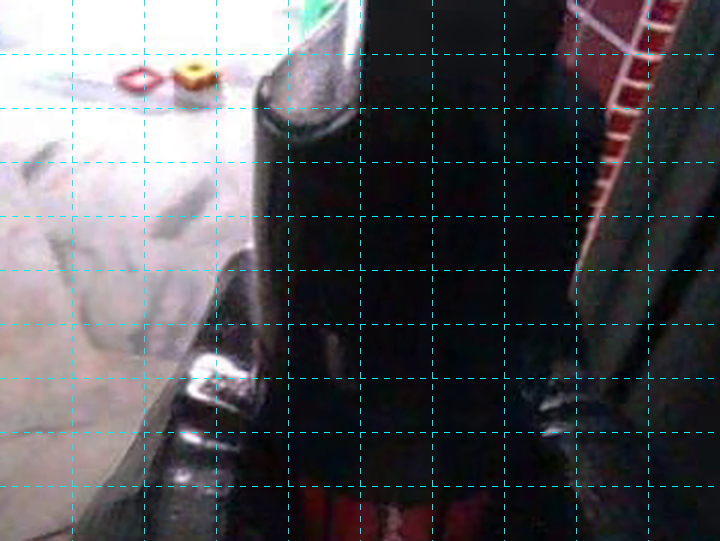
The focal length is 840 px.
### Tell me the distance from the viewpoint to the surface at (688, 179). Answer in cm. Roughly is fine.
60

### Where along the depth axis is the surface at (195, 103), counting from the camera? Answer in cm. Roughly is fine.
145

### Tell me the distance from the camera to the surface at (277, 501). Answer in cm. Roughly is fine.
7

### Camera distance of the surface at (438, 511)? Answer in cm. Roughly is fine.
7

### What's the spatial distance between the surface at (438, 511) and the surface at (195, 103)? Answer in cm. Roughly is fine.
144

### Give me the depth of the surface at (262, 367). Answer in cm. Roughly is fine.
7

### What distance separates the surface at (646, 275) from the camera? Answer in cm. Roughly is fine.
66

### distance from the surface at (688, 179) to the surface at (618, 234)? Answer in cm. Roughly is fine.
6

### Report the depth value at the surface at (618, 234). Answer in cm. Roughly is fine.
62

